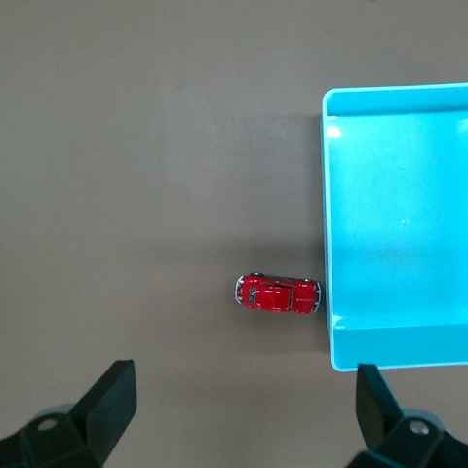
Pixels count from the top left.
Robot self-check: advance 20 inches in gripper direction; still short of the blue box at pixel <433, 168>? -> No
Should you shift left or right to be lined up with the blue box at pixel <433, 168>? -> Looks like right.
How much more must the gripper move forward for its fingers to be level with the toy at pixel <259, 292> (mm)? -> Roughly 324 millimeters ahead of the tips.
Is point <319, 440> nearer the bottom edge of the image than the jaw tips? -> Yes.
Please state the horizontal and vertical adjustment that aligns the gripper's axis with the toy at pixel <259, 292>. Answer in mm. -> The gripper should go 5 millimeters to the left and 52 millimeters down.
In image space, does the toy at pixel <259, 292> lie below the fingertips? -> No.
